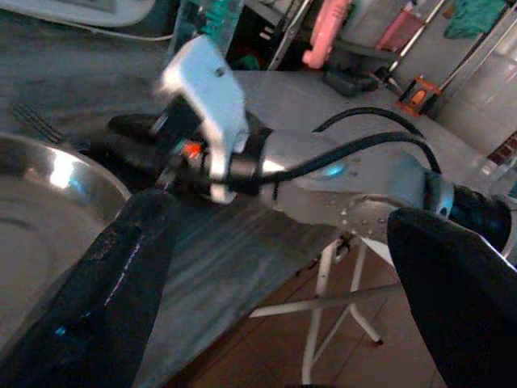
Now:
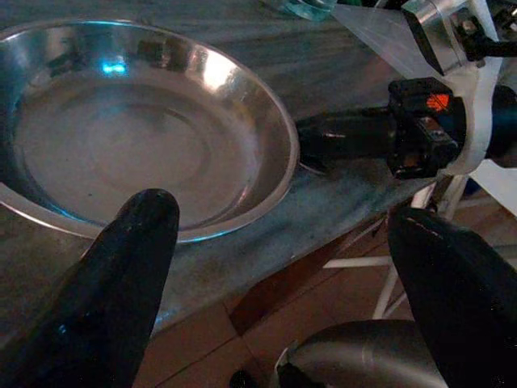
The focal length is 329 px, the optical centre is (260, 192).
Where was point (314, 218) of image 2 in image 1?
[163, 348]
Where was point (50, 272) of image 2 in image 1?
out of view
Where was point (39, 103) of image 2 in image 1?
out of view
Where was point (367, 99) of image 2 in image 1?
hidden
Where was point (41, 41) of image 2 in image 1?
out of view
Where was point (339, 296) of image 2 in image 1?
[269, 344]
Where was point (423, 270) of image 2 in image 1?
on the gripper
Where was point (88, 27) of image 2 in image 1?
out of view
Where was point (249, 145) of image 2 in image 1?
hidden
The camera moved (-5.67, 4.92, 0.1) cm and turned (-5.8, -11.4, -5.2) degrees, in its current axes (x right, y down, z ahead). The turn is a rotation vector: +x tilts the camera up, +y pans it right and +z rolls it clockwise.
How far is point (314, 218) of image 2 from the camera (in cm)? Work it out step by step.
Same point in image 1: (163, 348)
Lens distortion: small
Corrected for the turn = (163, 348) rotated by (5.8, 11.4, 5.2) degrees = (222, 298)
Disparity in x = 222 − 314 = -92 px
Pixels from centre = 222 − 260 = -38 px
Depth = (focal length × move right − pixels from centre × move ahead) ÷ disparity = (329 × (-5.67) − (-38) × 0.1) ÷ (-92) = (-1865.43 − (-3.8)) ÷ (-92) = -1861.63 ÷ (-92) = 20.2 cm
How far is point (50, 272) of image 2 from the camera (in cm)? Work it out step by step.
Same point in image 1: out of view, so can't triangulate
Depth ≈ 13.0 cm
